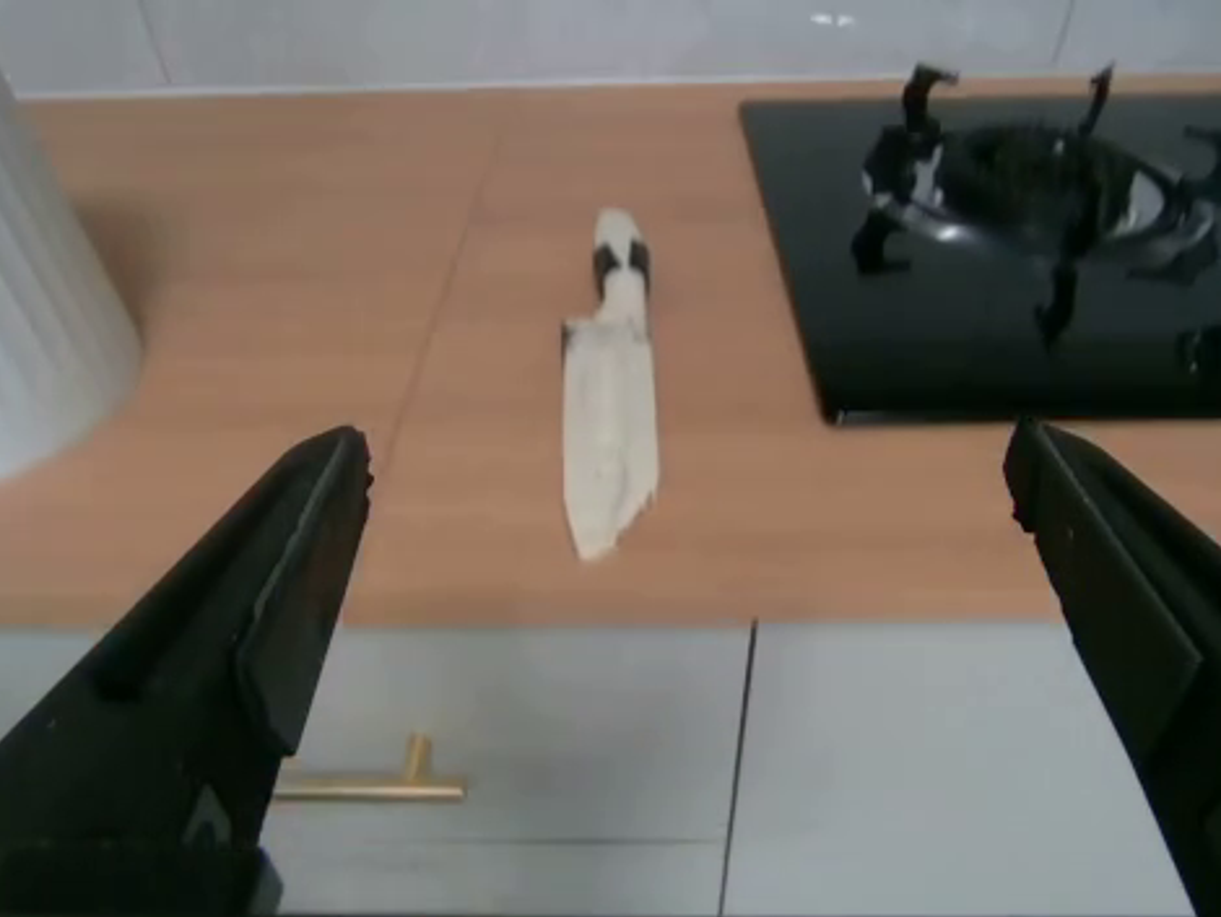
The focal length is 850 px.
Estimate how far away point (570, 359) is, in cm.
38.5
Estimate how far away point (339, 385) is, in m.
0.395
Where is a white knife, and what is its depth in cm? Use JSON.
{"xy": [609, 339], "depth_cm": 39.9}
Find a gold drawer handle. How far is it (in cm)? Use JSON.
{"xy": [336, 788], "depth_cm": 39.4}
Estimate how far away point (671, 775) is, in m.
0.416
